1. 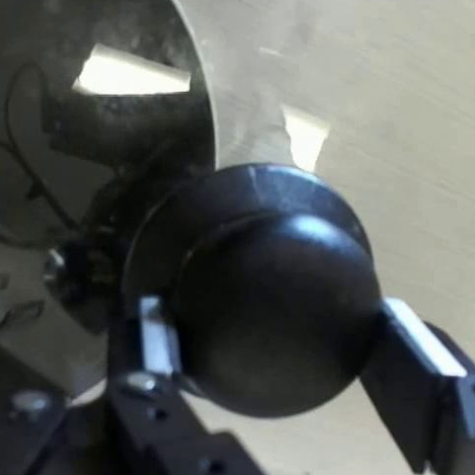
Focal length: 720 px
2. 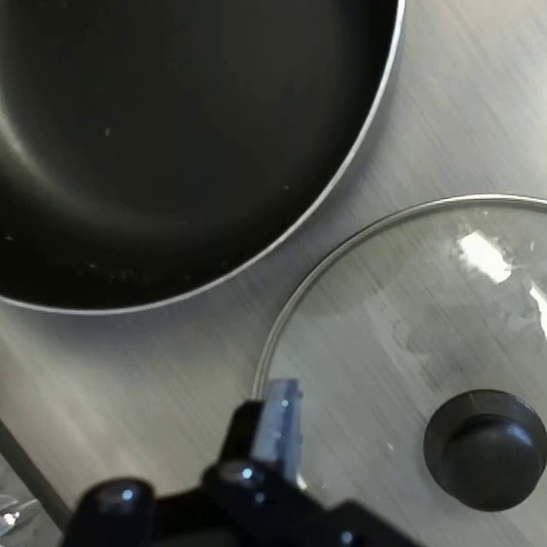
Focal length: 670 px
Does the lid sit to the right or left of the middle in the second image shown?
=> Right.
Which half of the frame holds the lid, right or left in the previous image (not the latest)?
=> Left.
